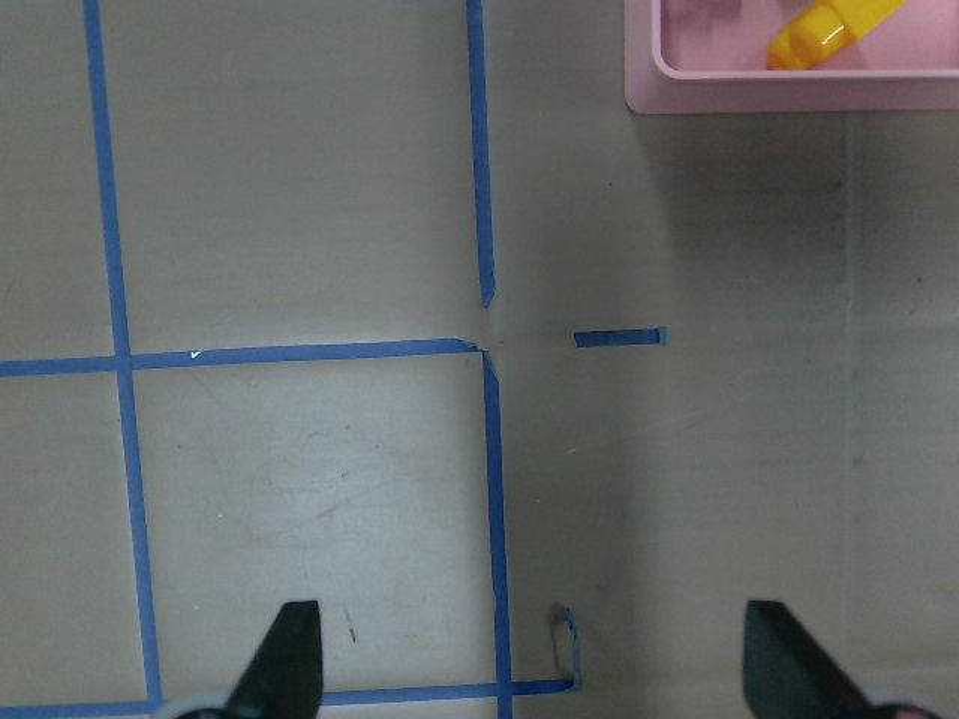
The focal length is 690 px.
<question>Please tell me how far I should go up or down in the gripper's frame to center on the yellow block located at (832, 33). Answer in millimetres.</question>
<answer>up 217 millimetres</answer>
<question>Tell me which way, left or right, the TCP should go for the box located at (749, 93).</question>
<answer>right</answer>
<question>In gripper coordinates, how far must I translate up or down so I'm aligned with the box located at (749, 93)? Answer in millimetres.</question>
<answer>up 184 millimetres</answer>
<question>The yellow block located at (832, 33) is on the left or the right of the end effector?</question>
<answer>right</answer>
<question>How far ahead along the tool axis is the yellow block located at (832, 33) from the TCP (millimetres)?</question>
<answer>around 262 millimetres</answer>
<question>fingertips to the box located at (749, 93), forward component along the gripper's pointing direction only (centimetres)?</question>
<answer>around 26.2 centimetres</answer>
